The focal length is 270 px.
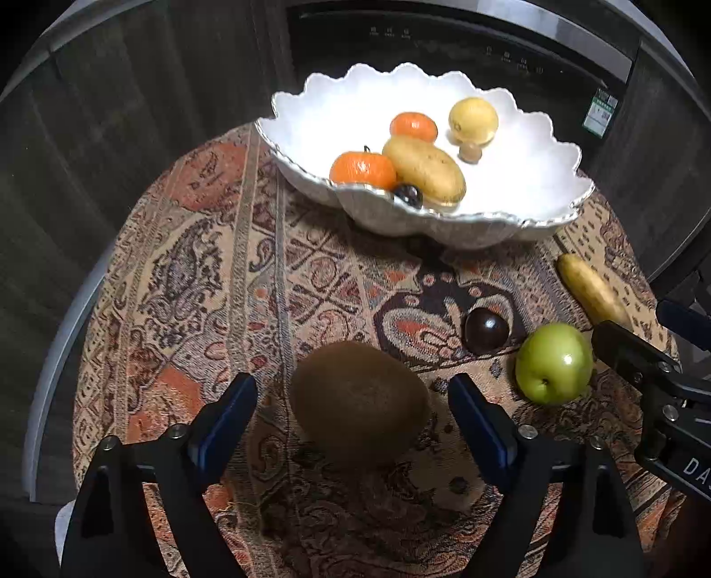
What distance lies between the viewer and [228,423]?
0.252 ft

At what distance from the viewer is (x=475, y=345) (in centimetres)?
14.3

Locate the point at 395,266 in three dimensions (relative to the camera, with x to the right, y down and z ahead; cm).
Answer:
(2.9, -2.4, 18.2)

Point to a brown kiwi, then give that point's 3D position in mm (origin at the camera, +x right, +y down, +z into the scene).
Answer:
(359, 399), at (3, 37, 99)

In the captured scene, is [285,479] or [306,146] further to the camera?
[306,146]

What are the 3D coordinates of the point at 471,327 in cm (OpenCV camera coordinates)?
(6.8, 1.4, 14.4)

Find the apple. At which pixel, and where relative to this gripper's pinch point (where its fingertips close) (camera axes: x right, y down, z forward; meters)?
(553, 361), offset (0.103, -0.005, -0.022)

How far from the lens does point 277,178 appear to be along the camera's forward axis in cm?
23.3

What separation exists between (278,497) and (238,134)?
384mm

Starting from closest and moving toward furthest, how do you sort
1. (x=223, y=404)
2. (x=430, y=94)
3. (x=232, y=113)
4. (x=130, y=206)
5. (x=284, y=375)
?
(x=223, y=404) → (x=284, y=375) → (x=430, y=94) → (x=130, y=206) → (x=232, y=113)

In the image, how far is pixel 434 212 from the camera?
0.412 ft

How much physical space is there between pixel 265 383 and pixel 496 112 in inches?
13.04

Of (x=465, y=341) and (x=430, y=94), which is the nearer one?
(x=465, y=341)

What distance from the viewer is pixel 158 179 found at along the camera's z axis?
0.26m

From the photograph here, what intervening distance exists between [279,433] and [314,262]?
113 mm

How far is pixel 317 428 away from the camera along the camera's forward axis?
0.10 metres

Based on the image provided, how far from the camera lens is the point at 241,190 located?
0.743ft

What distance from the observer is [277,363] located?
5.95 inches
